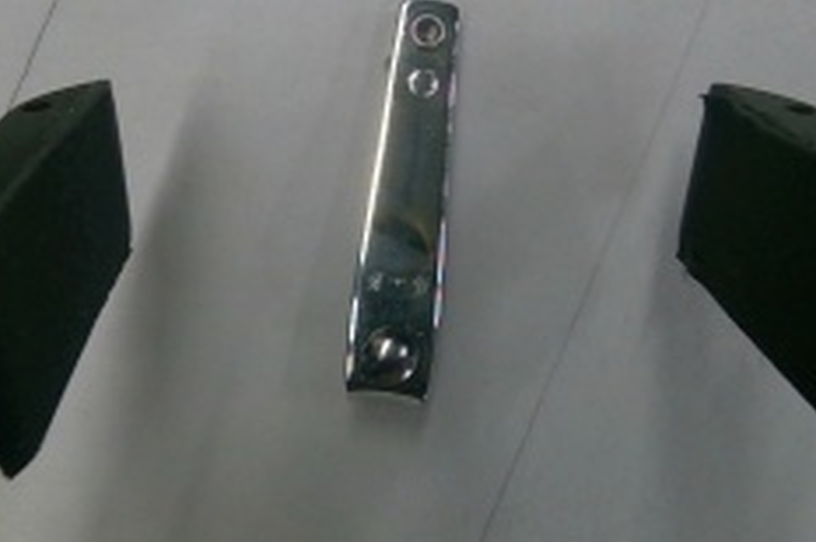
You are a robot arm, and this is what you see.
What's the depth of the nail clipper near (408, 204) in this frame?
4.2 inches.
What would the nail clipper near (408, 204) measure tip to tip?
2.2 inches.
